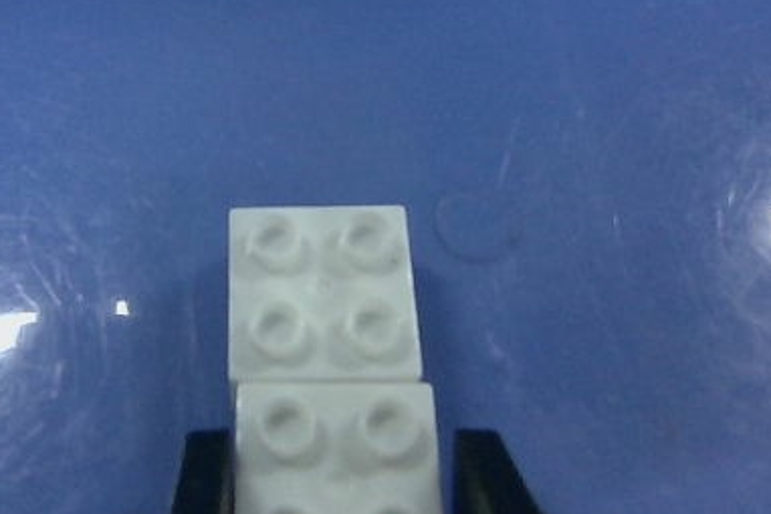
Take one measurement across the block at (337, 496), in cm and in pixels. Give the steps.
Real span ~ 3.1 cm
Edge pixels: (237, 496), (438, 496)
Span in pixels = 438 - 237 = 201 px
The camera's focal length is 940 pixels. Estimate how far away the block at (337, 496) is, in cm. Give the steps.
Depth = focal length * real span / span in pixels = 940 * 3.1 / 201 = 14.5 cm
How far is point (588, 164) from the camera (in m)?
0.197
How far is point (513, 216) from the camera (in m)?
0.190
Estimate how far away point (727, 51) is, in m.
0.212
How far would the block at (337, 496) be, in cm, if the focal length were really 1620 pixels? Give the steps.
Depth = focal length * real span / span in pixels = 1620 * 3.1 / 201 = 25.0 cm
